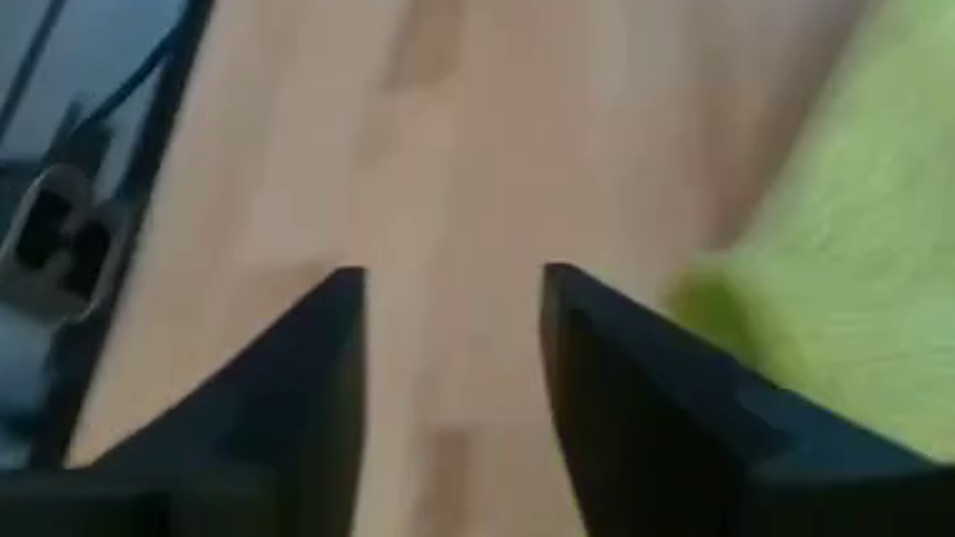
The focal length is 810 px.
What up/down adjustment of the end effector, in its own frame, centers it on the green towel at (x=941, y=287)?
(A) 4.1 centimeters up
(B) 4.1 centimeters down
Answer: B
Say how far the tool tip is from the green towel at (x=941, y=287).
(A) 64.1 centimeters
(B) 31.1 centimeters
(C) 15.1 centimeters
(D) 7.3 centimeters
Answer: C
